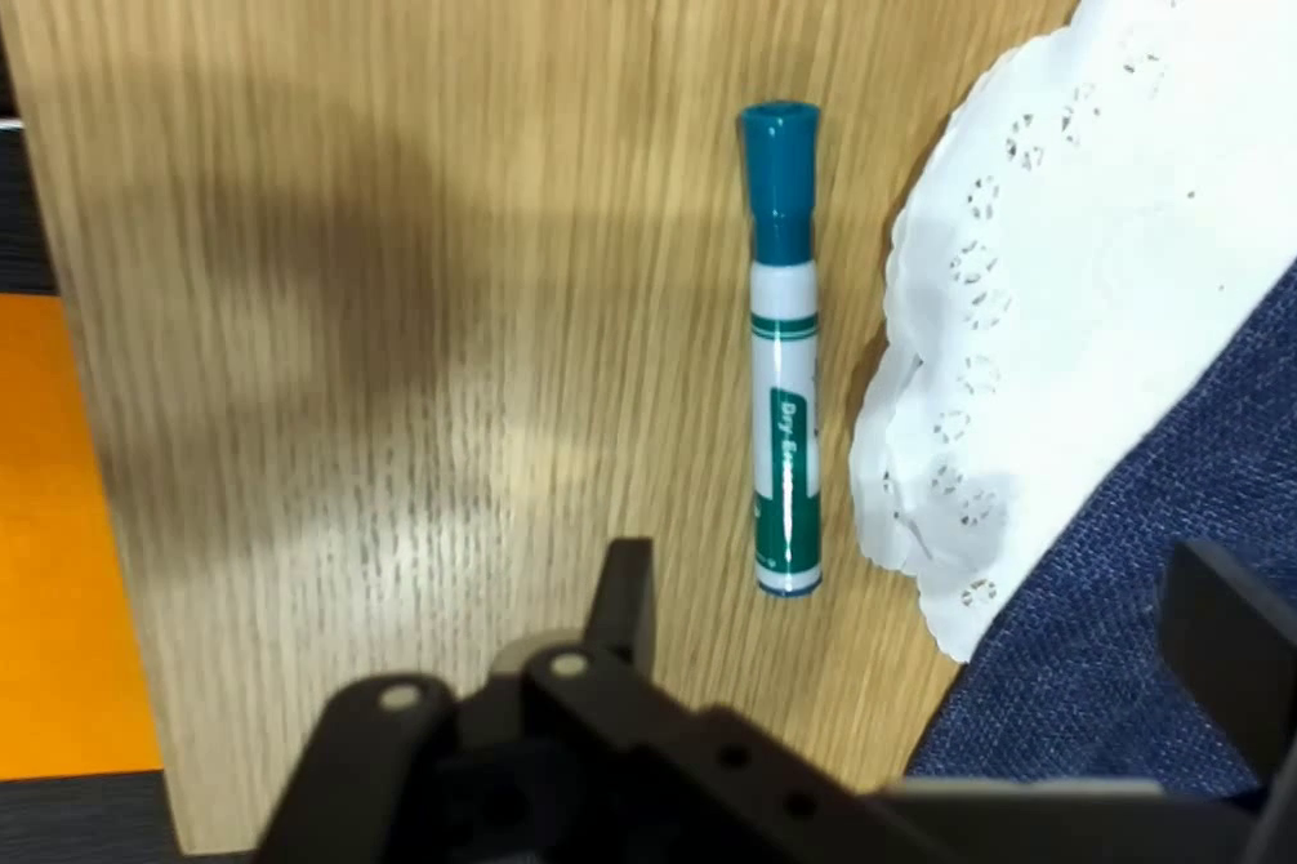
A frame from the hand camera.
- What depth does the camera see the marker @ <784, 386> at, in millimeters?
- 231 mm
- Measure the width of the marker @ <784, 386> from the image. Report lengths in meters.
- 0.016 m
